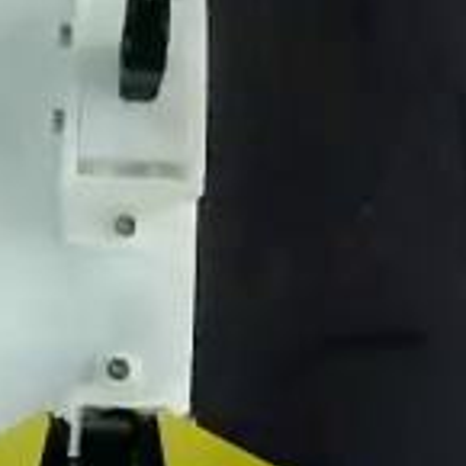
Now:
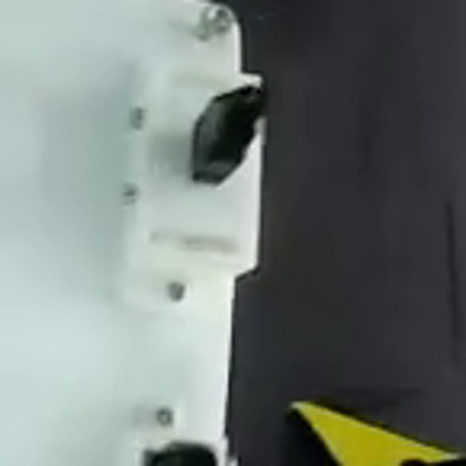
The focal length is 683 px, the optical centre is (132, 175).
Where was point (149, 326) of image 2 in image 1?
[99, 267]
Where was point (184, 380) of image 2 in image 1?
[140, 326]
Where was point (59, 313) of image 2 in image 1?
[2, 258]
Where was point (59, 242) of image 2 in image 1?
out of view
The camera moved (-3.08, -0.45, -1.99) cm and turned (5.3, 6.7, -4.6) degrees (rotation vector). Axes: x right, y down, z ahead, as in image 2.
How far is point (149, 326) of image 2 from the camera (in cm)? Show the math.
Match in image 1: (99, 267)
Lens distortion: small
Corrected for the turn = (99, 267) rotated by (-5.3, -6.7, 4.6) degrees = (7, 328)
Parallax in x = 7 − 149 = -142 px
Pixels from centre = 7 − 132 = -125 px
Depth = (focal length × move right − pixels from centre × move ahead) / parallax = (683 × (-3.08) − (-125) × (-1.99)) / (-142) = (-2103.64 − 248.75) / (-142) = -2352.39 / (-142) = 16.6 cm
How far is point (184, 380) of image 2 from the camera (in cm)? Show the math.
Match in image 1: (140, 326)
Lens distortion: too large to triangulate
Depth by eye ≈ 16.6 cm
